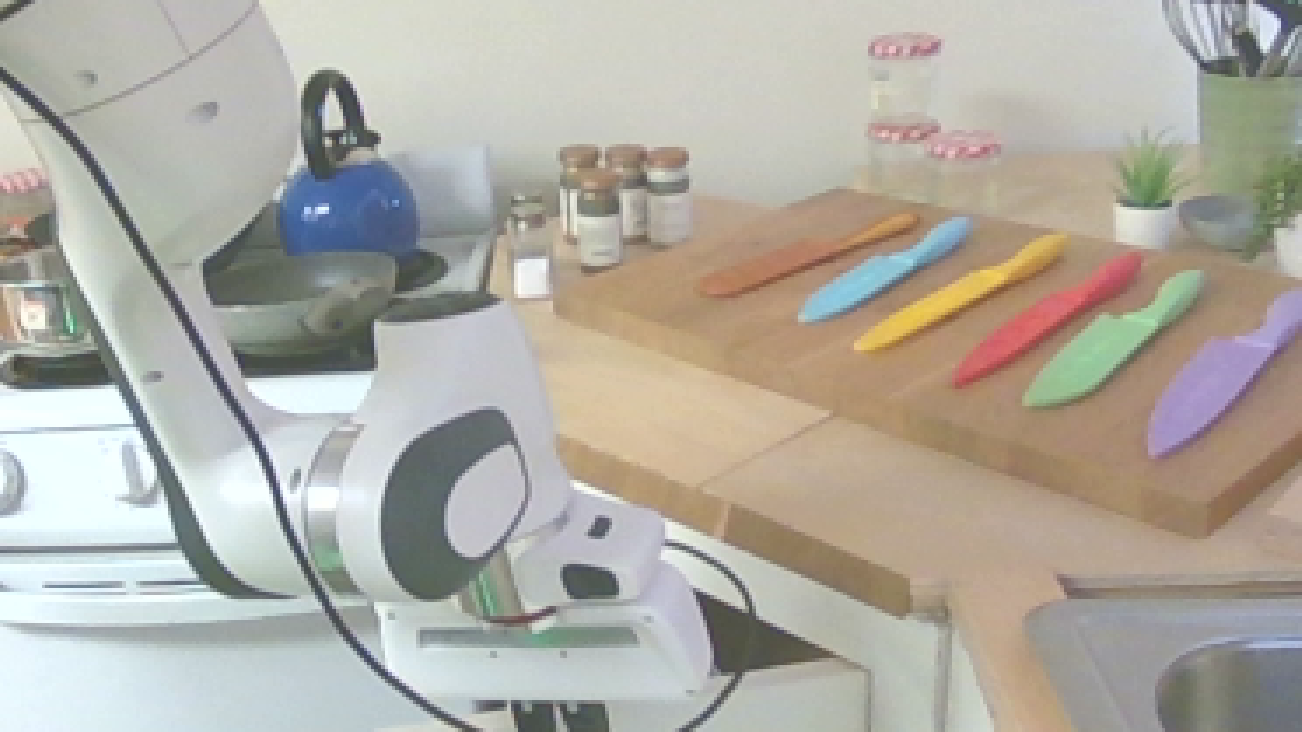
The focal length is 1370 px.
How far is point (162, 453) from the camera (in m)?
0.705
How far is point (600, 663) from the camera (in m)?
0.792
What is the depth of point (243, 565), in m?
0.709
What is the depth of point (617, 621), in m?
0.778
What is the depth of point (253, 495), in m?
0.692
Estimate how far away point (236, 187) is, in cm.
56.0
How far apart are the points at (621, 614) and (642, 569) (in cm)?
4.0
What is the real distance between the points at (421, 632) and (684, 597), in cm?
16.5
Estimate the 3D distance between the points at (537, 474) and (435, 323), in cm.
10.6
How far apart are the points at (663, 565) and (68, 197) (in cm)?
38.6
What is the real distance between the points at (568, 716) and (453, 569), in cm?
20.4
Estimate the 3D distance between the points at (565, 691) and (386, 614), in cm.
11.7
